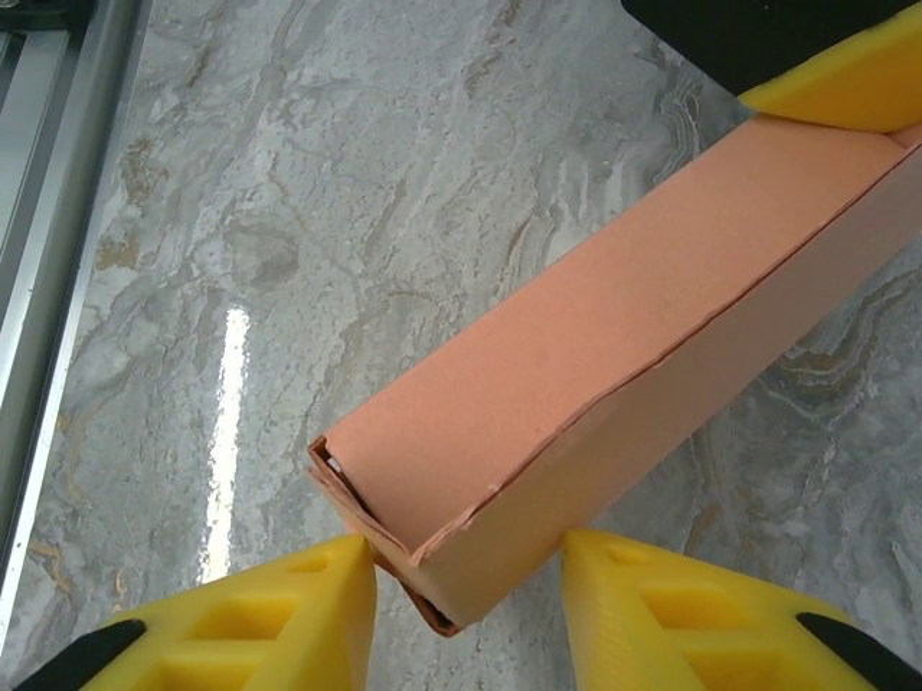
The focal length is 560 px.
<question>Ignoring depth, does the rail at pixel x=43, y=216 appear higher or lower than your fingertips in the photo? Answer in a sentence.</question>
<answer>In the photo, the rail at pixel x=43, y=216 appears higher than the fingertips.</answer>
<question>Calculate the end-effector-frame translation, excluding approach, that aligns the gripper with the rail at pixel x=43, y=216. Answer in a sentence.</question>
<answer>Pointing the fingers straight at the rail at pixel x=43, y=216 calls for a shift of 183 mm left and 20 mm up.</answer>
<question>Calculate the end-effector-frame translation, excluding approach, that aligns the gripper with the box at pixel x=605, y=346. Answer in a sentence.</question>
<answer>Pointing the fingers straight at the box at pixel x=605, y=346 calls for a shift of 24 mm right and 30 mm up.</answer>
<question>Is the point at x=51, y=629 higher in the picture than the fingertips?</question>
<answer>No.</answer>
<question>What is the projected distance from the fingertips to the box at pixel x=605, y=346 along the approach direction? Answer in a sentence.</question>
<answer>Looking down the gripper's axis, the fingertips are behind the box at pixel x=605, y=346 by 19 mm.</answer>
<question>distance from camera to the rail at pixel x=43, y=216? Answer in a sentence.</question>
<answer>In camera coordinates, the rail at pixel x=43, y=216 has a depth of 242 mm.</answer>
